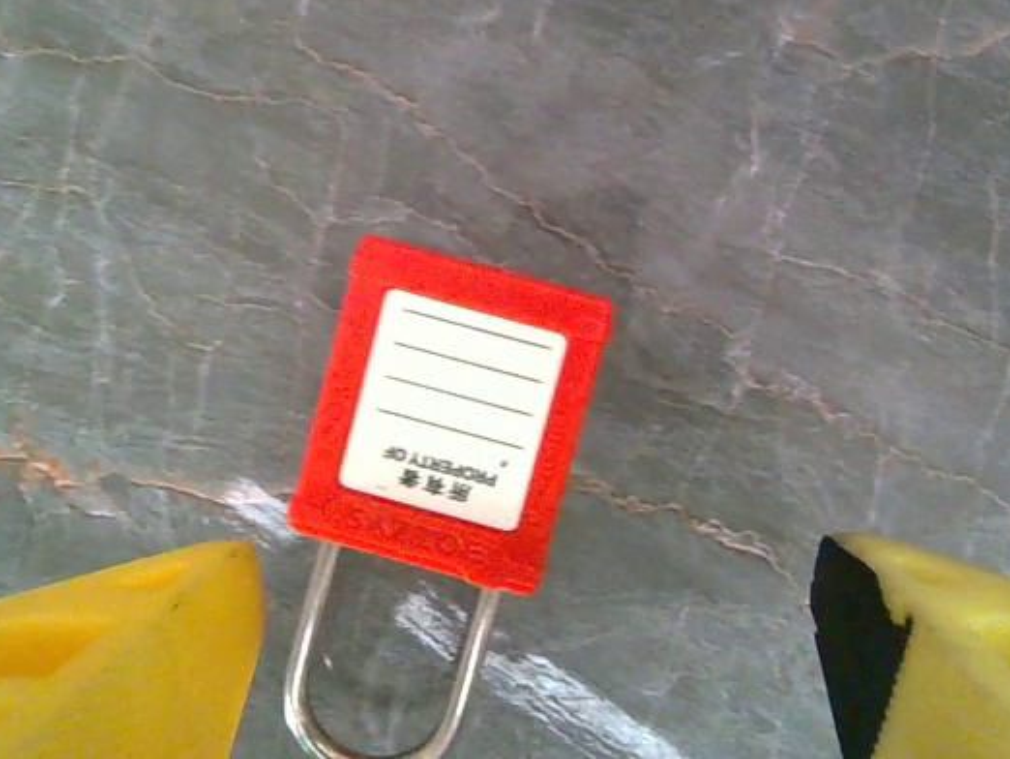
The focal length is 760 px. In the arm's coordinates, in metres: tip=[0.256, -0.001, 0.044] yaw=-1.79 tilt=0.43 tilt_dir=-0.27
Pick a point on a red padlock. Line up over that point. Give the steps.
Red padlock: at (451, 413)
Going straight down, the gripper lands at: (533, 533)
Offset right in the picture ≈ -0.011 m
Offset up in the picture ≈ 0.017 m
Picture right, in the arm's axes = (cos(yaw), sin(yaw)) = (cos(-1.79), sin(-1.79)) = (-0.217, -0.976)
Picture up, in the arm's axes = (-sin(yaw), cos(yaw)) = (0.976, -0.217)
Move = offset right × picture right + offset up × picture up = -0.011 × (-0.217, -0.976) + 0.017 × (0.976, -0.217) = (0.019, 0.007) m
Goal = tip + move = (0.256, -0.001) + (0.019, 0.007) = (0.275, 0.006) m
Distance to move = √(0.019² + 0.007²) = 0.02025 m
Lined up already (within 0.02 m)? 0.02025 ≥ 0.02, so no
